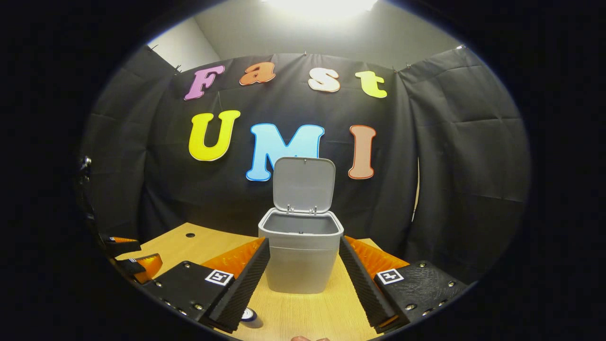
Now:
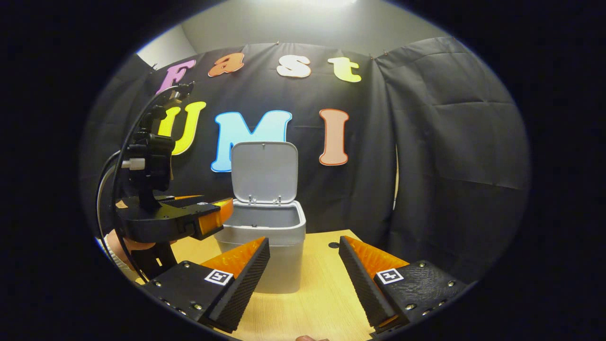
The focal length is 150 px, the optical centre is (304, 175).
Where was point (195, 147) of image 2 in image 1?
[230, 154]
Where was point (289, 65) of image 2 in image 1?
[319, 78]
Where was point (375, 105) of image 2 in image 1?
[400, 121]
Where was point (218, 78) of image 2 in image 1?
[250, 87]
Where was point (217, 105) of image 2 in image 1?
[251, 115]
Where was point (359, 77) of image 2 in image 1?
[384, 93]
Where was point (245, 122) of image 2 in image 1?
[280, 135]
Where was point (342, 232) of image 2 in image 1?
[363, 241]
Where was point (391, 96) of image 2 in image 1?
[414, 112]
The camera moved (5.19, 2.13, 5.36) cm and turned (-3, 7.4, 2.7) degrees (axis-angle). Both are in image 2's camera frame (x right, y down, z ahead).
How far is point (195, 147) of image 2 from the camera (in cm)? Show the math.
Match in image 1: (230, 154)
Lens distortion: too large to triangulate
Estimated depth ≈ 54.8 cm
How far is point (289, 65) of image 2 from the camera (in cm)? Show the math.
Match in image 1: (319, 78)
Lens distortion: too large to triangulate
Estimated depth ≈ 60.8 cm
